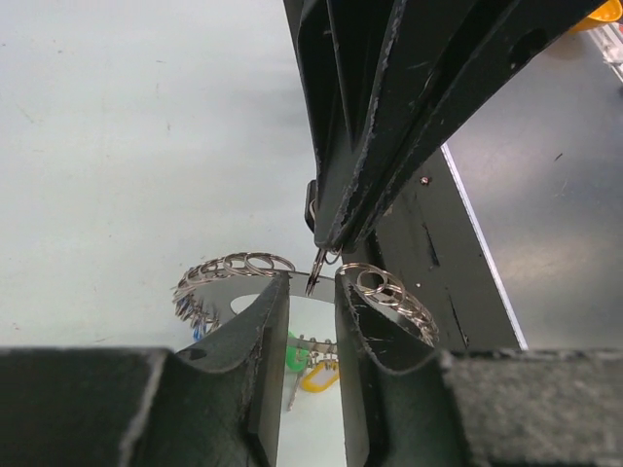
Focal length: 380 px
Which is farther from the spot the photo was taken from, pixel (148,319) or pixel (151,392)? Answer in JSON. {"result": "pixel (148,319)"}
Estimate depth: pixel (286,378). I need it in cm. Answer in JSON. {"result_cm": 32.9}
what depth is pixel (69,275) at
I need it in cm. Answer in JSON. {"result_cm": 33.6}
